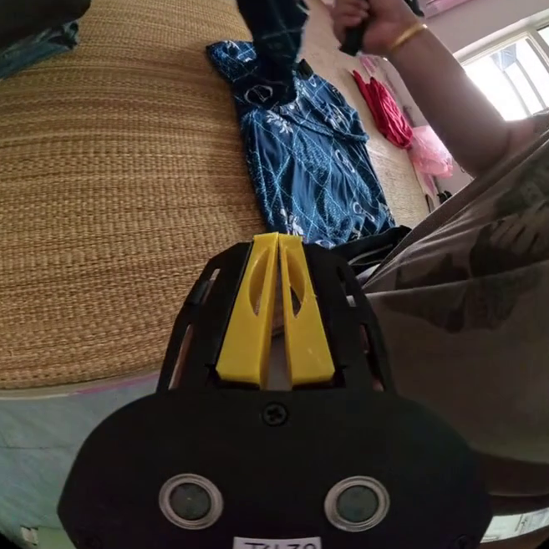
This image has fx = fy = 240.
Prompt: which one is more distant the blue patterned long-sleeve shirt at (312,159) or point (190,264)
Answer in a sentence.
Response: The blue patterned long-sleeve shirt at (312,159) is more distant.

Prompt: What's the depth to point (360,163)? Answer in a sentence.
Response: The camera is 24.2in from point (360,163).

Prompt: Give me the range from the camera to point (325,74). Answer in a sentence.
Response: I'd say 25.2in.

